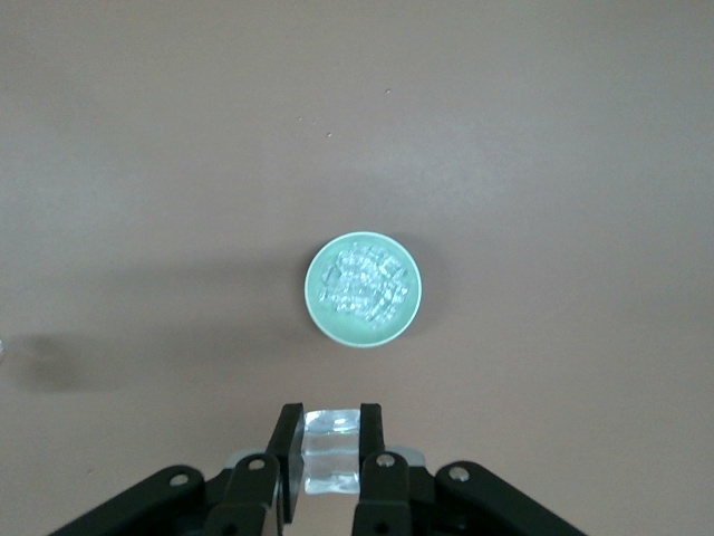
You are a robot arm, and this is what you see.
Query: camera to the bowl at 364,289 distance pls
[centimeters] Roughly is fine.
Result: 53
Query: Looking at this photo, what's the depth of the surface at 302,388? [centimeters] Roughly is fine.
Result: 57
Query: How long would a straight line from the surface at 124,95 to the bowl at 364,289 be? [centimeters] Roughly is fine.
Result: 38
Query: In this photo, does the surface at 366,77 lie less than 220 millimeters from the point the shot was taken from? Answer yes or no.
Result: No.
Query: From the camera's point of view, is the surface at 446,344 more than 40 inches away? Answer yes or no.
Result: No.
